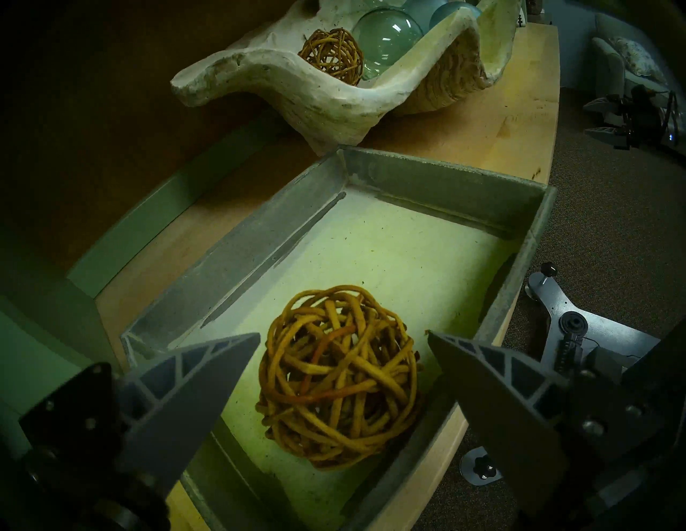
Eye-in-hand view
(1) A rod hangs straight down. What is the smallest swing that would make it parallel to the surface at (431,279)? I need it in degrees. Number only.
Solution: 89
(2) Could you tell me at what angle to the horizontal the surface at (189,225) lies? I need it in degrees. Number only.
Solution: 0
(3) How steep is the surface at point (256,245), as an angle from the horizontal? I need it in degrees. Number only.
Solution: 88
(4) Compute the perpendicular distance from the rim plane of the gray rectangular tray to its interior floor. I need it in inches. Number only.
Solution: 1.8
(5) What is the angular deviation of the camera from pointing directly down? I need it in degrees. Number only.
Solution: 42
